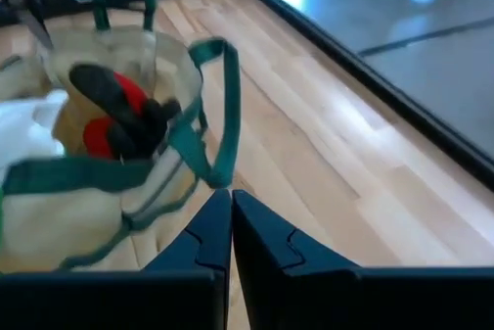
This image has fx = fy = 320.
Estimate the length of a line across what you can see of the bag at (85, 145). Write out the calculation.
Real span ~ 17.9 cm
Edges: (3, 195), (236, 54)
Span in the image = sqrt((236 - 3)**2 + (195 - 54)**2) = 272 px
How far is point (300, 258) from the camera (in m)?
0.064
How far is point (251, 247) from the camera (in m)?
0.081
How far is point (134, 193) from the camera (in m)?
0.175
